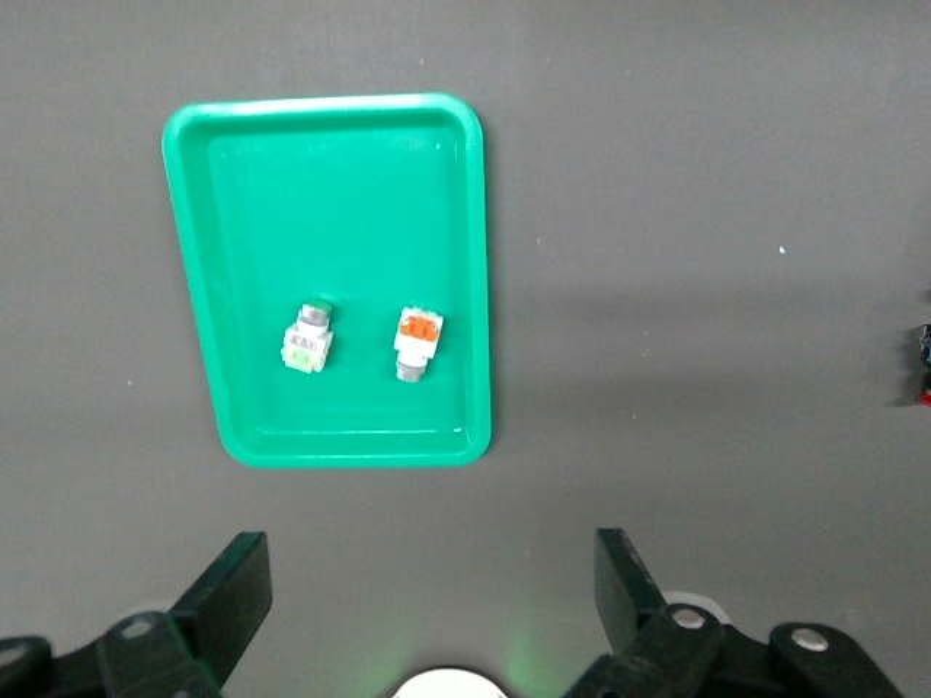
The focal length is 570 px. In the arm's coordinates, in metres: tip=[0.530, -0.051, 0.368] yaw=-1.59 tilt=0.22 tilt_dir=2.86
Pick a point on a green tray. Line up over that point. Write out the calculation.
Green tray: at (344, 202)
Going straight down, the gripper lands at: (478, 310)
Gap right in the image ≈ -0.118 m
Gap up in the image ≈ 0.093 m
Image right, in the arm's axes = (cos(yaw), sin(yaw)) = (cos(-1.59), sin(-1.59)) = (-0.019, -1.000)
Image up, in the arm's axes = (-sin(yaw), cos(yaw)) = (1.000, -0.019)
Move = gap right * image right + gap up * image up = -0.118 * (-0.019, -1.000) + 0.093 * (1.000, -0.019) = (0.095, 0.116) m
Target = tip + move = (0.530, -0.051) + (0.095, 0.116) = (0.625, 0.065) m
Distance to move = sqrt(0.095^2 + 0.116^2) = 0.150 m
Already lined up (within 0.02 m)? 0.150 >= 0.02, so no
